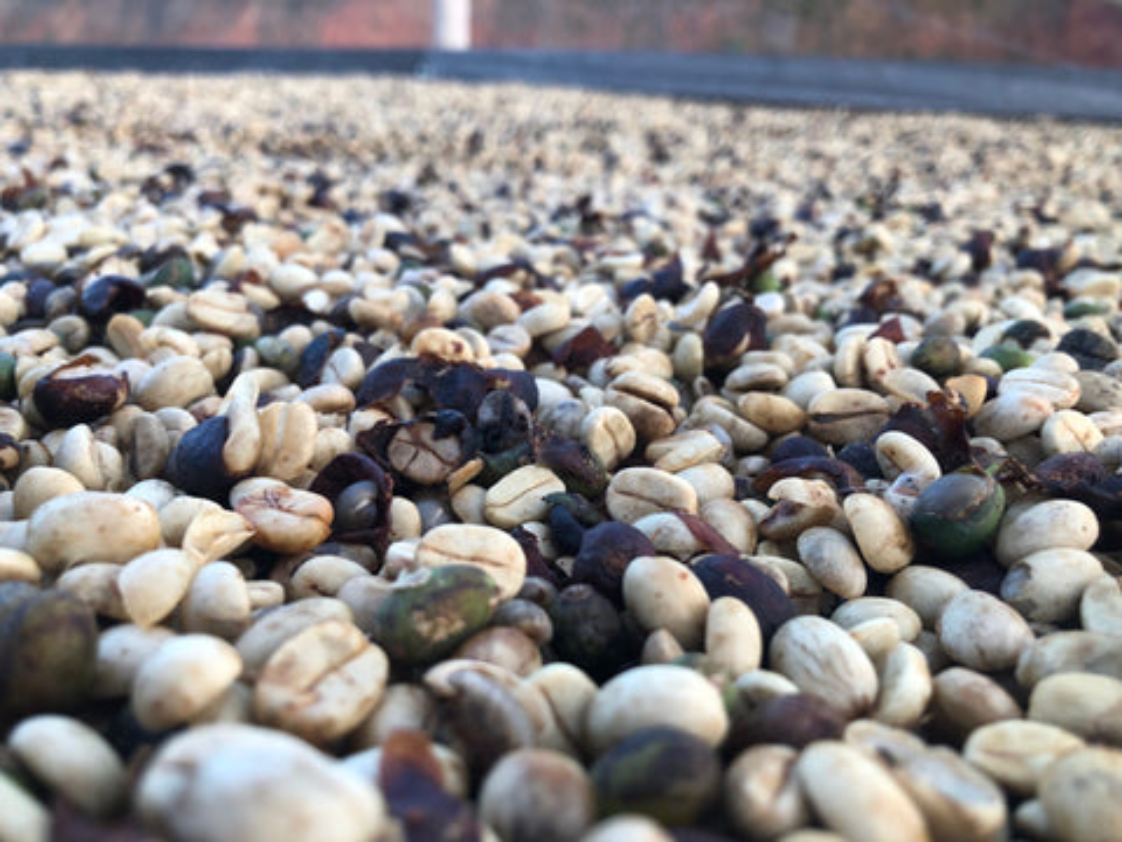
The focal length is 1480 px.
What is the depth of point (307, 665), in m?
0.132
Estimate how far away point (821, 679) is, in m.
0.140
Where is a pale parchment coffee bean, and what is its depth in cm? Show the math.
Position in the image: (655, 705)
Edge pixels: (590, 712), (723, 702)
Apparent size = √((723 − 590)² + (712 − 702)²) = 133 px
Actual size ≈ 1.1 cm
Distance from the camera = focal length × actual size / apparent size = 1480 × 1.1 / 133 = 12.2 cm
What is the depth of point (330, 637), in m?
0.134
